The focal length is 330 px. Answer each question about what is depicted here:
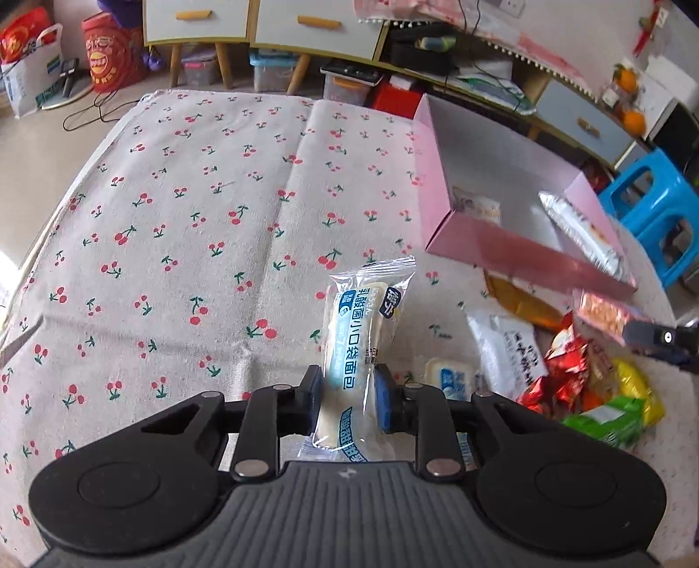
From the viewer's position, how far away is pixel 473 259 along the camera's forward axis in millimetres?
235

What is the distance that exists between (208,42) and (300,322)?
102.4 centimetres

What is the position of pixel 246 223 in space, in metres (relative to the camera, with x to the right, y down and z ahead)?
(-0.070, -0.051, 0.214)

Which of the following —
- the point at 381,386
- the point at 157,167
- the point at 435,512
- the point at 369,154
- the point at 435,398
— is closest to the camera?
the point at 435,512

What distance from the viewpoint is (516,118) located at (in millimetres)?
846

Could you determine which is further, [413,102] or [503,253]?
[413,102]

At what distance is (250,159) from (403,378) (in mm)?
209

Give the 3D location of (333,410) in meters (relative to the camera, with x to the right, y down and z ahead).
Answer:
(-0.006, 0.047, 0.130)

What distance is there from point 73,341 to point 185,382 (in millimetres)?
84

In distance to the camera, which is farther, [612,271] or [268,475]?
[612,271]

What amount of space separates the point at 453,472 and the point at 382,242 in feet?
0.621

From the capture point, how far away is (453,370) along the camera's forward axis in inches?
6.83

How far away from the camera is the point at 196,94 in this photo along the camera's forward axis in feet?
0.957

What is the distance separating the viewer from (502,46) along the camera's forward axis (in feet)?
2.135

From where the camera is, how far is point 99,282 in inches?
6.61

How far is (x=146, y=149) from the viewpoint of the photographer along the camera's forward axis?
0.232 metres

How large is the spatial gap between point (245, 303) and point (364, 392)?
9.3 centimetres

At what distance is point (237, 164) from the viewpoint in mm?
242

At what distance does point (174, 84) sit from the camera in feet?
2.764

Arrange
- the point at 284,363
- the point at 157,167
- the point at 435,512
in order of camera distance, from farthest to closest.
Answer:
the point at 157,167 > the point at 284,363 > the point at 435,512

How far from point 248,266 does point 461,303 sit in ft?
0.479

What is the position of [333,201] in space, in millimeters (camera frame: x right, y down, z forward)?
(-10, -73, 241)

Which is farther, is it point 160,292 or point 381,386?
point 160,292
